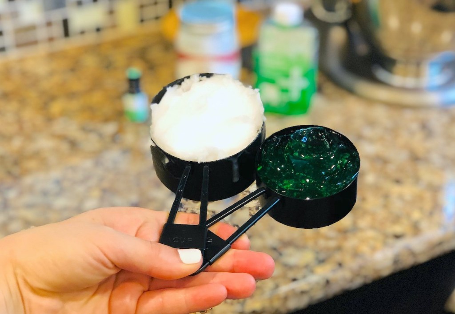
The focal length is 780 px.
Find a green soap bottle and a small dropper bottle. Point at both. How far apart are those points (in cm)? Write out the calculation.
Green soap bottle: at (287, 60), depth ≈ 95.5 cm
Small dropper bottle: at (135, 98), depth ≈ 95.2 cm
Difference across the image ≈ 19.1 cm
Depth difference = 95.5 - 95.2 = 0.3 cm
Total distance = sqrt(difference across the image^2 + depth difference^2) = sqrt(19.1^2 + 0.3^2) = 19.1 cm
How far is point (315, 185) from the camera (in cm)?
66.1
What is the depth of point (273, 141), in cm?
68.6
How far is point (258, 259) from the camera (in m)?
0.701
